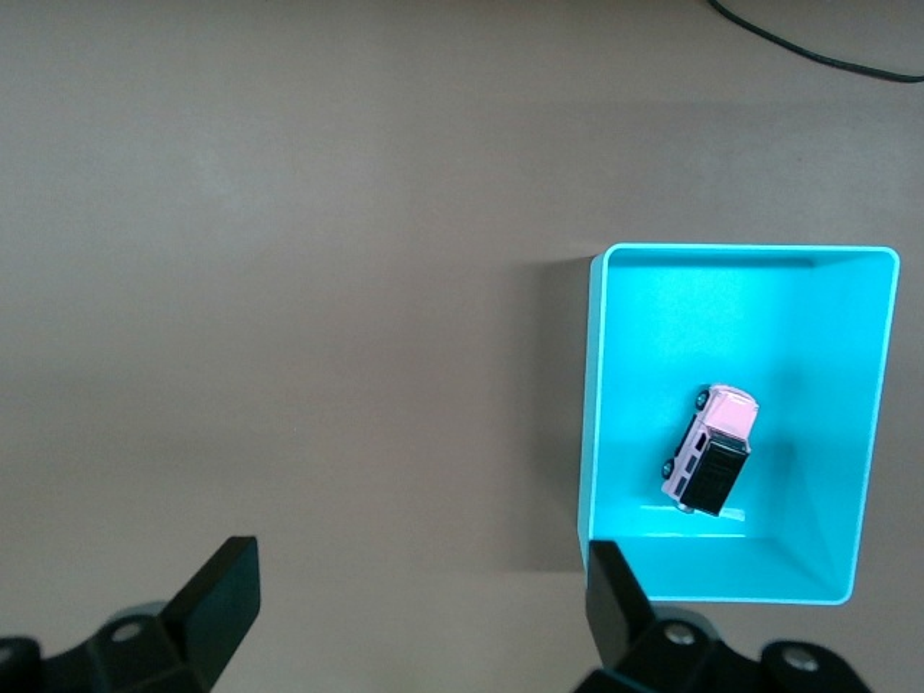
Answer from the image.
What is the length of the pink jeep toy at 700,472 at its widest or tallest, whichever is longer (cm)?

About 12.4 cm.

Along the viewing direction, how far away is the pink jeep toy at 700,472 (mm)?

About 501 mm.

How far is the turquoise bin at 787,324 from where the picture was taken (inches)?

About 21.0 in.

